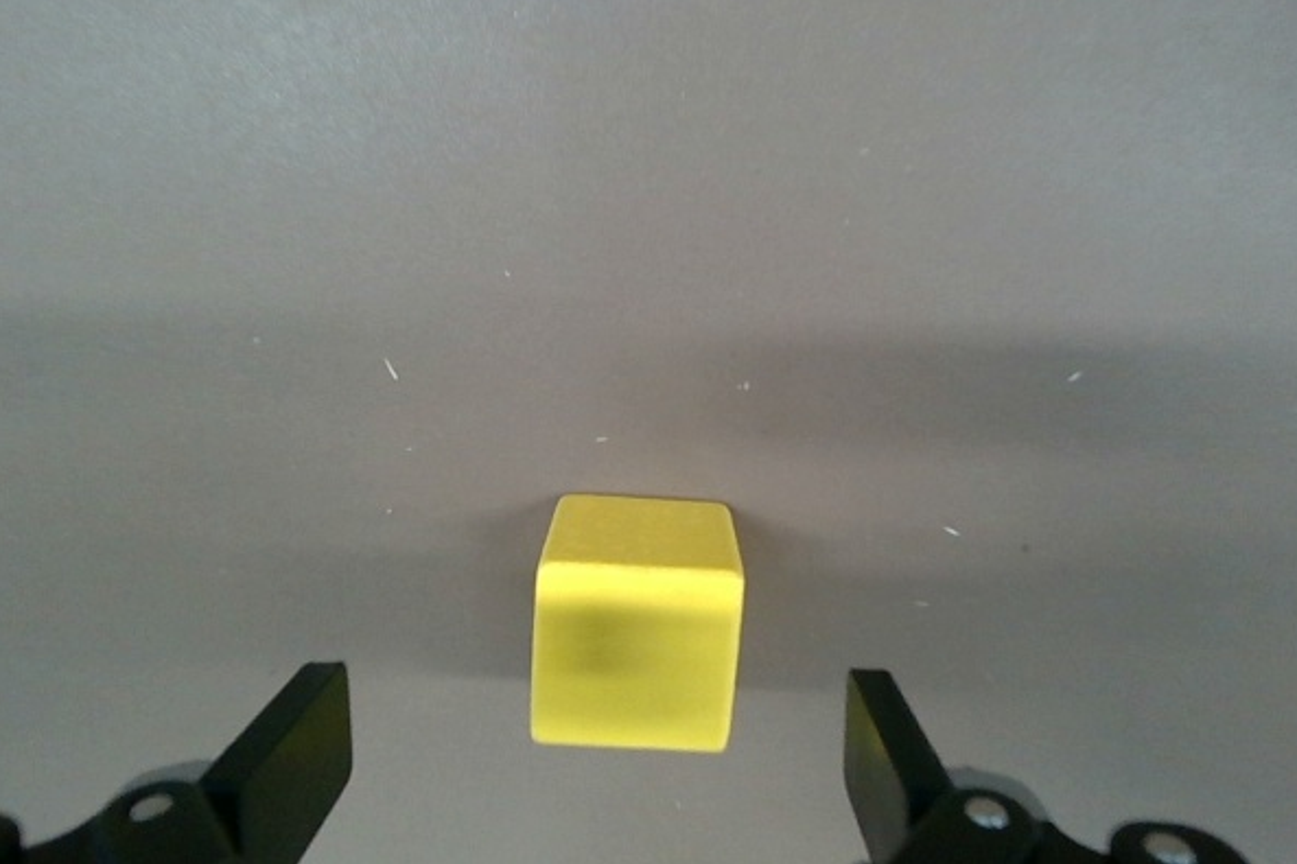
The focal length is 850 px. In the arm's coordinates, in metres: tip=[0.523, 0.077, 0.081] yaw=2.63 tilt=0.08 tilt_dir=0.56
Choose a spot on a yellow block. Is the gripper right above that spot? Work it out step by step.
Yellow block: pixel (639, 585)
Spot straight below the gripper: (620, 604)
Offset right in the image ≈ 0.005 m
Offset up in the image ≈ 0.004 m
Image right, in the arm's axes = (cos(yaw), sin(yaw)) = (cos(2.63), sin(2.63)) = (-0.872, 0.490)
Image up, in the arm's axes = (-sin(yaw), cos(yaw)) = (-0.490, -0.872)
Move = offset right × image right + offset up × image up = 0.005 × (-0.872, 0.490) + 0.004 × (-0.490, -0.872) = (-0.006, -0.001) m
Goal = tip + move = (0.523, 0.077) + (-0.006, -0.001) = (0.517, 0.076) m
Length of the move = √((-0.006)² + (-0.001)²) = 0.006 m
Lined up (within 0.02 m)? 0.006 < 0.02, so yes
